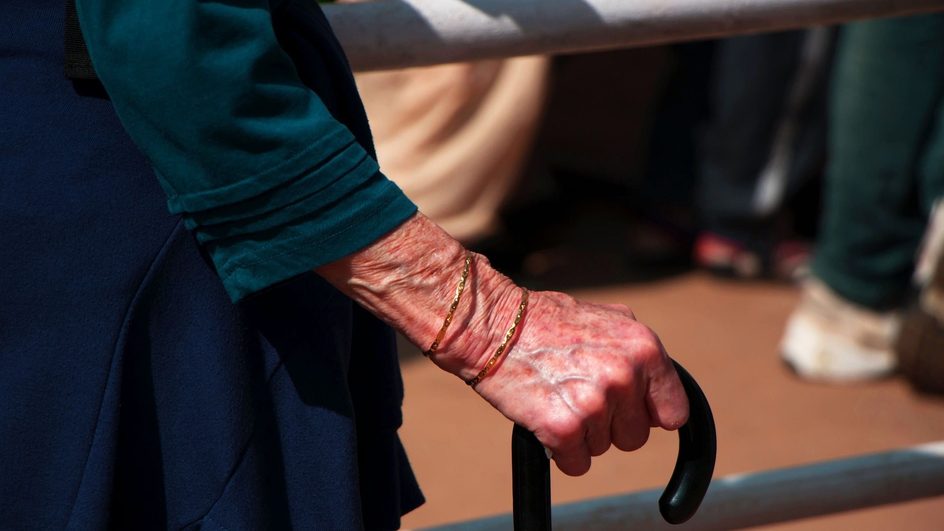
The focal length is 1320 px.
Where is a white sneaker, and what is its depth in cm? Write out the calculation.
Position in the image: (838, 338)
Edge pixels: (787, 323), (897, 358)
Span in pixels = √((897 - 787)² + (358 - 323)²) = 115 px
Real span ≈ 14.7 cm
Distance from the camera = focal length × real span / span in pixels = 1320 × 14.7 / 115 = 168.7 cm
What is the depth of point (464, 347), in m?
0.901
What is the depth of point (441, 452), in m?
1.603
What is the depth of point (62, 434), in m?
0.892
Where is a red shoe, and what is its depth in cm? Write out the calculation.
Position in the image: (726, 257)
Edge pixels: (695, 245), (763, 271)
Span in pixels = √((763 - 695)² + (271 - 245)²) = 73 px
Real span ≈ 10.9 cm
Distance from the camera = focal length × real span / span in pixels = 1320 × 10.9 / 73 = 197.1 cm
